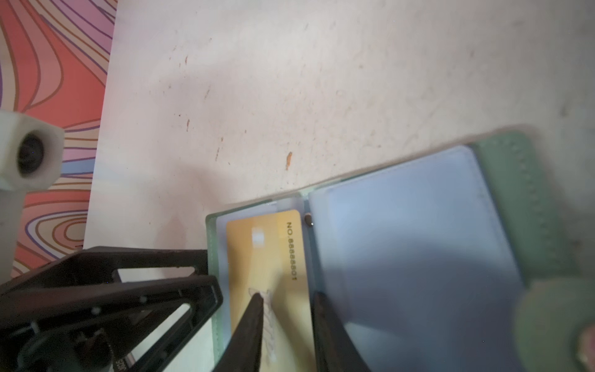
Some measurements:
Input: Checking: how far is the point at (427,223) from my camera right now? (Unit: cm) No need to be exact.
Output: 7
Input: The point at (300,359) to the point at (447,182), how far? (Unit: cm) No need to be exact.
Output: 9
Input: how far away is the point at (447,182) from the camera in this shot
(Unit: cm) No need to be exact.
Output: 7
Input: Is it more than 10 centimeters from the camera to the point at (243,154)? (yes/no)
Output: yes
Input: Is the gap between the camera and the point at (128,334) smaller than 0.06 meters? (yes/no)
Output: no
